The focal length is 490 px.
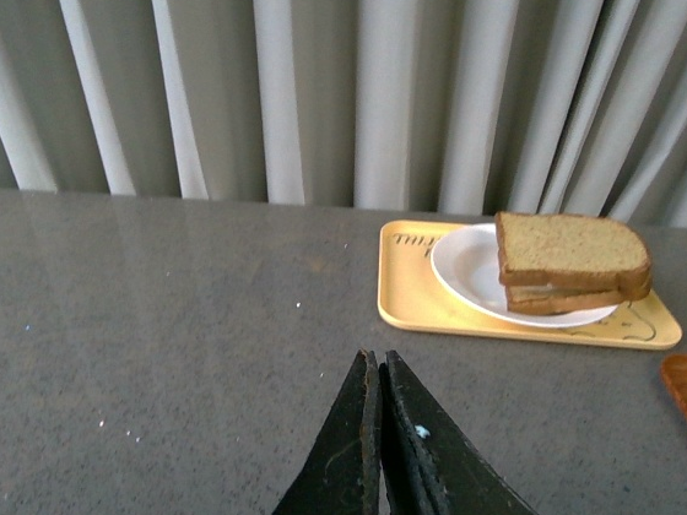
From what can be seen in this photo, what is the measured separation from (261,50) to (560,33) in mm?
359

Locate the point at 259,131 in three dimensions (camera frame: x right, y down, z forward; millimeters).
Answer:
(-124, -186, 722)

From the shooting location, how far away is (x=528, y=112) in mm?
659

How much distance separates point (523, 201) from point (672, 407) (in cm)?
36.1

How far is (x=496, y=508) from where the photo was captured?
0.061 metres

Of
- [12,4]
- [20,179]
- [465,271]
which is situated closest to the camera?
[465,271]

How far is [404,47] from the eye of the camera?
59.0 cm

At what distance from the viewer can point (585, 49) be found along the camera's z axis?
0.580 metres

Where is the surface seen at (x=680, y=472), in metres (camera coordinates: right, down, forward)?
(0.249, 0.159, 0.363)

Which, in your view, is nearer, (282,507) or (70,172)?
(282,507)

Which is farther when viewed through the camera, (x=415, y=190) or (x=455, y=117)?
(x=415, y=190)

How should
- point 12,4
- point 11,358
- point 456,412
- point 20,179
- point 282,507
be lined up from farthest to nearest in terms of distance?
point 20,179 > point 12,4 > point 11,358 > point 456,412 > point 282,507

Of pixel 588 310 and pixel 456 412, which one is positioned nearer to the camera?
pixel 456 412

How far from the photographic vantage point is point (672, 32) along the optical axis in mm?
556

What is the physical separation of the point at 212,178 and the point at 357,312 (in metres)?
0.343

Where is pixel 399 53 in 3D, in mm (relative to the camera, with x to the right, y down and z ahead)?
(67, -247, 595)

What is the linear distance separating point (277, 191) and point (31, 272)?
0.342m

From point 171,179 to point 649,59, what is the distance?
26.43 inches

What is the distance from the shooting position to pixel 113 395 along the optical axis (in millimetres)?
412

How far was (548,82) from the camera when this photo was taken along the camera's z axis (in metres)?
0.616

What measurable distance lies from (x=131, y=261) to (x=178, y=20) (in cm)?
30.1

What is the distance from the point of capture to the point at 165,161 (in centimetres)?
75.9

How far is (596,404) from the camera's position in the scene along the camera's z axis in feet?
1.372
